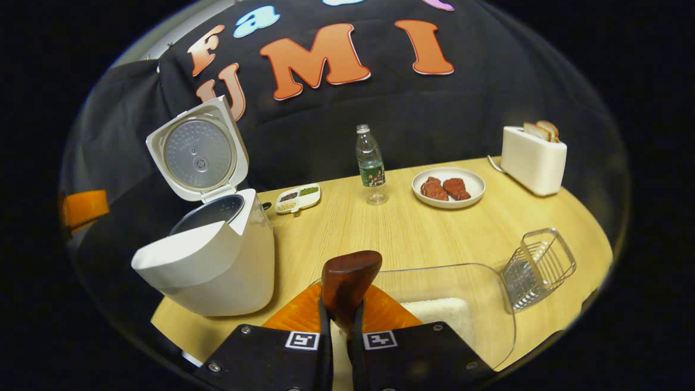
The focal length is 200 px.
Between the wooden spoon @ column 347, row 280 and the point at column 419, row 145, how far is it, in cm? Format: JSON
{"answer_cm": 65.7}
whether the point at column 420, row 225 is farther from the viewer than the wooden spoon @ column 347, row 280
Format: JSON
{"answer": true}
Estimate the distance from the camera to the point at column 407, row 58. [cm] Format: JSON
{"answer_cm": 45.5}
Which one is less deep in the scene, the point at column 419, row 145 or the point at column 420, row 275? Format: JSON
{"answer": "point at column 420, row 275"}
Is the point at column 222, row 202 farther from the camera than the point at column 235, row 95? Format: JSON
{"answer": false}
